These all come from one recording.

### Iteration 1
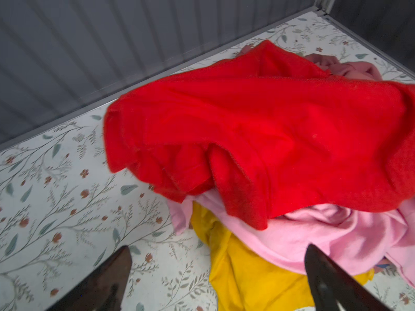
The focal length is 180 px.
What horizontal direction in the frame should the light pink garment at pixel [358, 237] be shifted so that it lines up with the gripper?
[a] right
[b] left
[b]
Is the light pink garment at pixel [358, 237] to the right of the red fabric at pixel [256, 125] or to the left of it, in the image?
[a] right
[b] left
[a]
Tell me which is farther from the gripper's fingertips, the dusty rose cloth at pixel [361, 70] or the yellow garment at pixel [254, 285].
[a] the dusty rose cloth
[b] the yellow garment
[a]
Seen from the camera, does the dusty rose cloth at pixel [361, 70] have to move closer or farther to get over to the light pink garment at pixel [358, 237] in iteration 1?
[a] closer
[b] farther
[a]

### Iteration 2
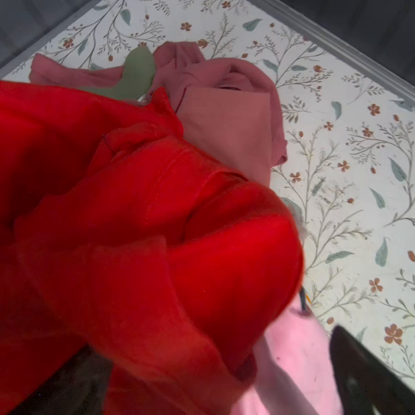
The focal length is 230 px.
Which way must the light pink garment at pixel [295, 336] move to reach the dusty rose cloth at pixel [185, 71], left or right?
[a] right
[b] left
[b]
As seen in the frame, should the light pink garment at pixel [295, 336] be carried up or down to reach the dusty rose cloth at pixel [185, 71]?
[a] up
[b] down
[a]
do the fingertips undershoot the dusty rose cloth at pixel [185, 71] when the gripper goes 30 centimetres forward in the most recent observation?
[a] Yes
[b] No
[b]
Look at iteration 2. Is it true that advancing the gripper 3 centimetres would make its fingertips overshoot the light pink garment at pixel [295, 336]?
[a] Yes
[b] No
[b]
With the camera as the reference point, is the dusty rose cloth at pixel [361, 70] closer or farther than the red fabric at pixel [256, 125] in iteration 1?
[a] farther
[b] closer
[a]
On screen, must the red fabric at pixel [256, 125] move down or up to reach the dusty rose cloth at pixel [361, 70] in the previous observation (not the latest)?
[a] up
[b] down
[a]
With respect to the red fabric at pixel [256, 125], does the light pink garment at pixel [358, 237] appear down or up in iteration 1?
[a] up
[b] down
[b]
